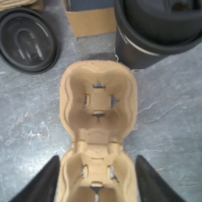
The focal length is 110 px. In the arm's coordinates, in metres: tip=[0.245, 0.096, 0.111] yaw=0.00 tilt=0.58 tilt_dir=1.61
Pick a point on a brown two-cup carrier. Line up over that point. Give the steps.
Brown two-cup carrier: at (98, 105)
Spot straight below the gripper: (98, 143)
Gap right in the picture ≈ -0.001 m
Gap up in the picture ≈ 0.051 m
Picture right, in the arm's axes = (cos(yaw), sin(yaw)) = (cos(0.00), sin(0.00)) = (1.000, 0.000)
Picture up, in the arm's axes = (-sin(yaw), cos(yaw)) = (0.000, 1.000)
Move = gap right · picture right + gap up · picture up = -0.001 · (1.000, 0.000) + 0.051 · (0.000, 1.000) = (-0.001, 0.051) m
Goal = tip + move = (0.245, 0.096) + (-0.001, 0.051) = (0.244, 0.147) m
Length of the move = √((-0.001)² + 0.051²) = 0.051 m
Lined up before the move (within 0.02 m)? 0.051 ≥ 0.02, so no
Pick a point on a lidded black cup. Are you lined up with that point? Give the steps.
Lidded black cup: at (161, 26)
Spot straight below the gripper: (98, 143)
Gap right in the picture ≈ 0.048 m
Gap up in the picture ≈ 0.099 m
Picture right, in the arm's axes = (cos(yaw), sin(yaw)) = (cos(0.00), sin(0.00)) = (1.000, 0.000)
Picture up, in the arm's axes = (-sin(yaw), cos(yaw)) = (0.000, 1.000)
Move = gap right · picture right + gap up · picture up = 0.048 · (1.000, 0.000) + 0.099 · (0.000, 1.000) = (0.048, 0.099) m
Goal = tip + move = (0.245, 0.096) + (0.048, 0.099) = (0.293, 0.195) m
Length of the move = √(0.048² + 0.099²) = 0.110 m
Lined up (within 0.02 m)? 0.110 ≥ 0.02, so no
